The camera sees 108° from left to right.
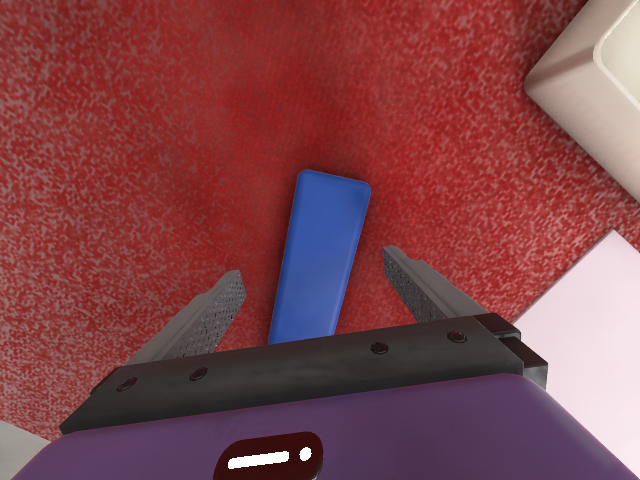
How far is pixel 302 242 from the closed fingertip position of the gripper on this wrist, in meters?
0.026

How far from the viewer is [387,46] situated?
16.9cm

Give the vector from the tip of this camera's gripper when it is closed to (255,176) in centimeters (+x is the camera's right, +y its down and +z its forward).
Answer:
(-4.7, -7.8, 0.9)

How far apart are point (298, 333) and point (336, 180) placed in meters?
0.138

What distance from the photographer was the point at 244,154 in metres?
0.188

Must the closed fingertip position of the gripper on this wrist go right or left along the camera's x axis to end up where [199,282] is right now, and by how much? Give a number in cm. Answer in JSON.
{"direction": "left", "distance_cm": 10.6}

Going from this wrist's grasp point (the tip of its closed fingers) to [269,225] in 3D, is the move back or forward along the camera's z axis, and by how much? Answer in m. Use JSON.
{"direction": "forward", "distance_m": 0.020}

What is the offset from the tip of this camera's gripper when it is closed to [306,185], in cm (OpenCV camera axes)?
(-0.5, -6.7, -0.5)

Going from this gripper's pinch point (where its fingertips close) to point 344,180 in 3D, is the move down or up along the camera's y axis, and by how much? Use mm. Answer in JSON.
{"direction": "up", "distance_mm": 71}

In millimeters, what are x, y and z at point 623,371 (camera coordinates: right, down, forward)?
(311, 135, 241)

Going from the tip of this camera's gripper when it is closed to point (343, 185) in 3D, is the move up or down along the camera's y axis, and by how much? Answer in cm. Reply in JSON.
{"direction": "up", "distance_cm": 6.7}

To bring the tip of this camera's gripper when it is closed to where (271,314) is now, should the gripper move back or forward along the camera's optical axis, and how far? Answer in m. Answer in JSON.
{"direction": "forward", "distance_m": 0.042}

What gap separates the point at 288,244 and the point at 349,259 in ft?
0.171

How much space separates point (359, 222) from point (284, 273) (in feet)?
0.248

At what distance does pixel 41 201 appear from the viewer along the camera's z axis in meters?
0.198

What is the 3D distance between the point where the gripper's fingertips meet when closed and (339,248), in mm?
30

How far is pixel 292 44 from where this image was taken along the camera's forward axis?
0.169m

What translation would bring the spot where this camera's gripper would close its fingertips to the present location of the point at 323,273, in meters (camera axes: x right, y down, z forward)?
(0.009, 0.003, 0.014)

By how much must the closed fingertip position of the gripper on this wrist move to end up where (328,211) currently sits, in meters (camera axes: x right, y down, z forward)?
(0.012, -0.048, 0.000)

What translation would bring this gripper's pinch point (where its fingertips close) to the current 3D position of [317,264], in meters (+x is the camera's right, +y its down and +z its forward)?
(0.004, -0.005, 0.012)
